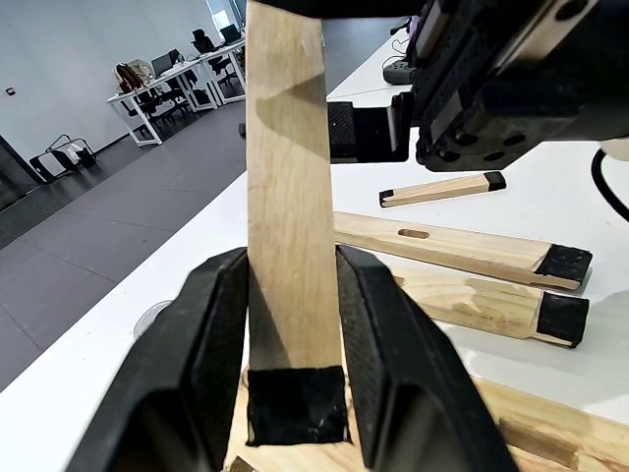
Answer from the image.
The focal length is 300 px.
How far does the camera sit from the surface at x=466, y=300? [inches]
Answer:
8.9
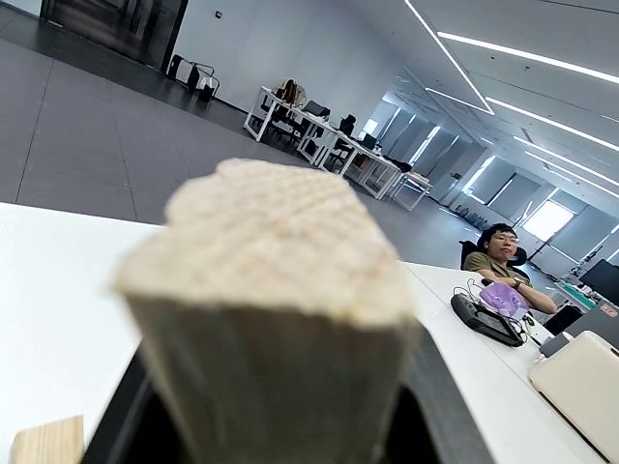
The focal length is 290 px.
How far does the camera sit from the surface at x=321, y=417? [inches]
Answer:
2.1
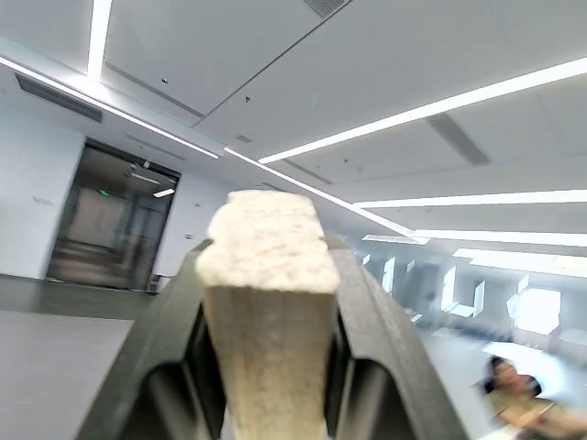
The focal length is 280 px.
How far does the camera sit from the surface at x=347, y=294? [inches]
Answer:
2.6
